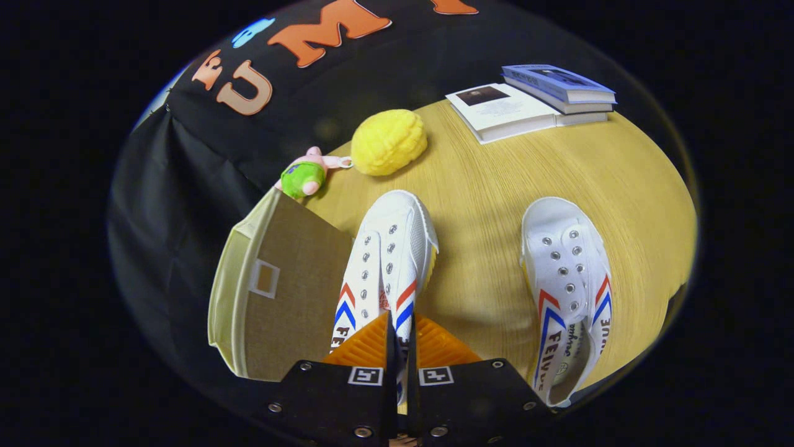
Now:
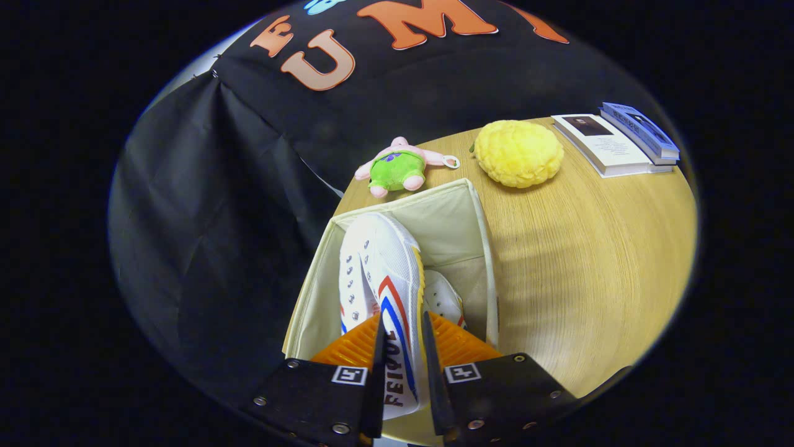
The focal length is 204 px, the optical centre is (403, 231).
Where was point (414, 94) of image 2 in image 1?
[323, 104]
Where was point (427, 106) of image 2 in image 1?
[337, 113]
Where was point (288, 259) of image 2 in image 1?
hidden
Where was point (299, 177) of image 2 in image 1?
[247, 194]
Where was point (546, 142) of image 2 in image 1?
[394, 125]
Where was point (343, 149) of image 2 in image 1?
[278, 163]
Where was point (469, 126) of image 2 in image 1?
hidden
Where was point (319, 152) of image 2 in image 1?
[260, 169]
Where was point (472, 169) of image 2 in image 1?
hidden
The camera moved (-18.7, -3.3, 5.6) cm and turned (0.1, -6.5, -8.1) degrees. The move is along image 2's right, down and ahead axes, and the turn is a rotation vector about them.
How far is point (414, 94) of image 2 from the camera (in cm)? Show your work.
In image 1: (323, 104)
Lens distortion: too large to triangulate
Depth ≈ 54.1 cm
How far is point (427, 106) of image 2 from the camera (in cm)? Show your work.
In image 1: (337, 113)
Lens distortion: too large to triangulate
Depth ≈ 57.7 cm
